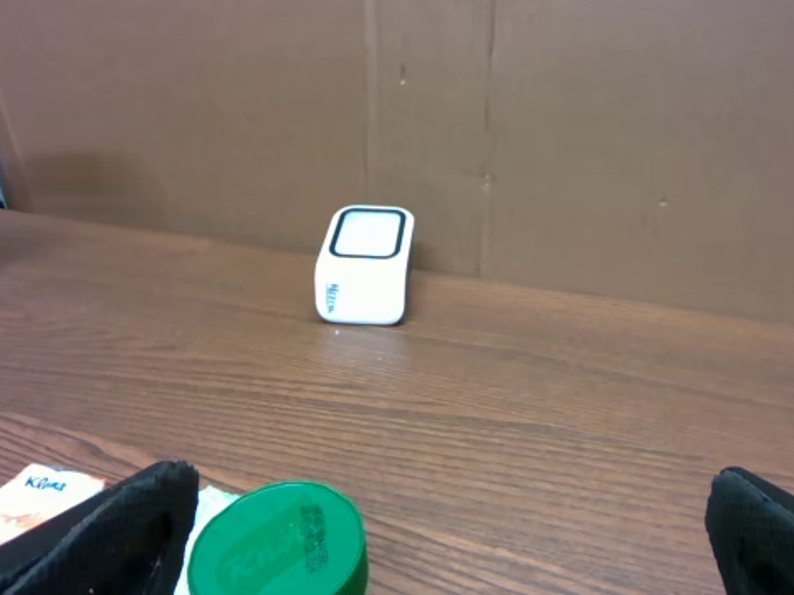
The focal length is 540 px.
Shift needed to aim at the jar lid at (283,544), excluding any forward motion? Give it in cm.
left by 6.6 cm, down by 10.3 cm

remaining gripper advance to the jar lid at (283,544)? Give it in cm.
approx. 7.6 cm

